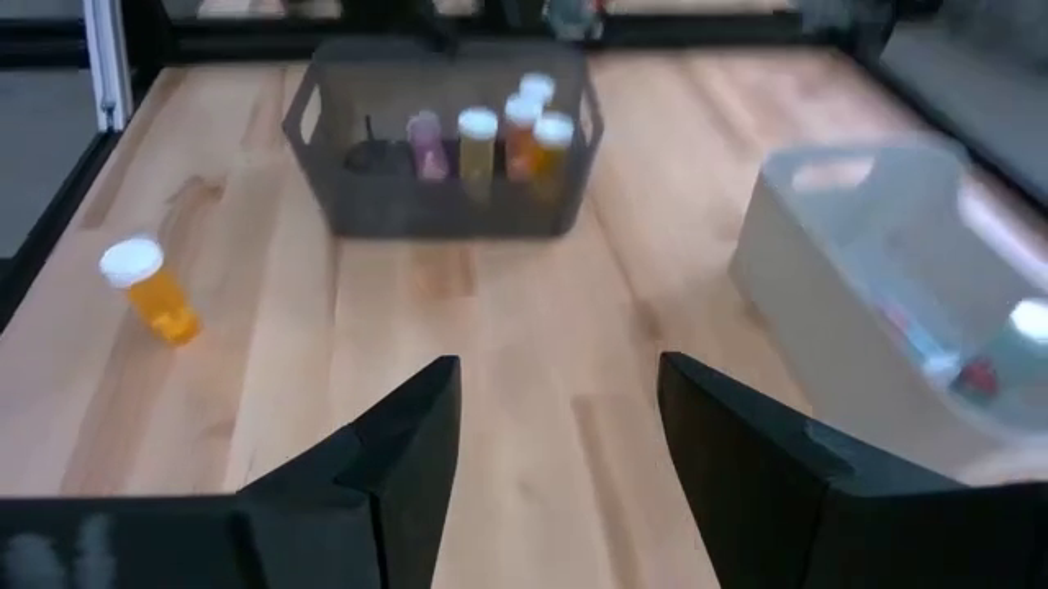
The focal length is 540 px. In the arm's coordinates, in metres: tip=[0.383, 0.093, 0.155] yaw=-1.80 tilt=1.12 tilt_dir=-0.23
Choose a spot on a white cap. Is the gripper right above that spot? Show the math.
White cap: pixel (133, 259)
Where the gripper would land: below the picture
Offset right in the picture ≈ -0.205 m
Offset up in the picture ≈ 0.131 m
Picture right, in the arm's axes = (cos(yaw), sin(yaw)) = (cos(-1.80), sin(-1.80)) = (-0.227, -0.974)
Picture up, in the arm's axes = (-sin(yaw), cos(yaw)) = (0.974, -0.227)
Move = offset right * picture right + offset up * picture up = -0.205 * (-0.227, -0.974) + 0.131 * (0.974, -0.227) = (0.174, 0.170) m
Target = tip + move = (0.383, 0.093) + (0.174, 0.170) = (0.557, 0.263) m
Distance to move = sqrt(0.174^2 + 0.170^2) = 0.243 m
Lined up (within 0.02 m)? 0.243 >= 0.02, so no
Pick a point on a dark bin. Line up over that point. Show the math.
Dark bin: pixel (380, 79)
Where the gripper would land: below the picture
Offset right in the picture ≈ -0.117 m
Offset up in the picture ≈ 0.325 m
Picture right, in the arm's axes = (cos(yaw), sin(yaw)) = (cos(-1.80), sin(-1.80)) = (-0.227, -0.974)
Picture up, in the arm's axes = (-sin(yaw), cos(yaw)) = (0.974, -0.227)
Move = offset right * picture right + offset up * picture up = -0.117 * (-0.227, -0.974) + 0.325 * (0.974, -0.227) = (0.343, 0.040) m
Target = tip + move = (0.383, 0.093) + (0.343, 0.040) = (0.726, 0.133) m
Distance to move = sqrt(0.343^2 + 0.040^2) = 0.345 m
Lined up already (within 0.02 m)? 0.345 >= 0.02, so no
